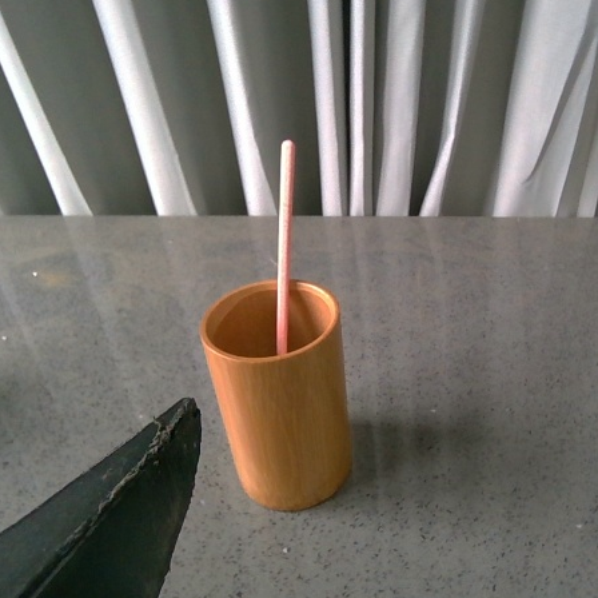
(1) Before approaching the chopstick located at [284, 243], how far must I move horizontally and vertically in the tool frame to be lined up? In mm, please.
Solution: 66 millimeters to the left, then 70 millimeters down
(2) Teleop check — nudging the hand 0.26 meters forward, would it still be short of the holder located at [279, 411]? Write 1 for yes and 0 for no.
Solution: 0
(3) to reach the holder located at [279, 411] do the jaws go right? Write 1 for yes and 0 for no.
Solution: 0
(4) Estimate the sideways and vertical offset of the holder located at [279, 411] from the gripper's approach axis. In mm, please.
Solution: 62 millimeters to the left, then 134 millimeters down
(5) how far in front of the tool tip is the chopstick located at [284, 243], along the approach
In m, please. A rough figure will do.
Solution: about 0.23 meters
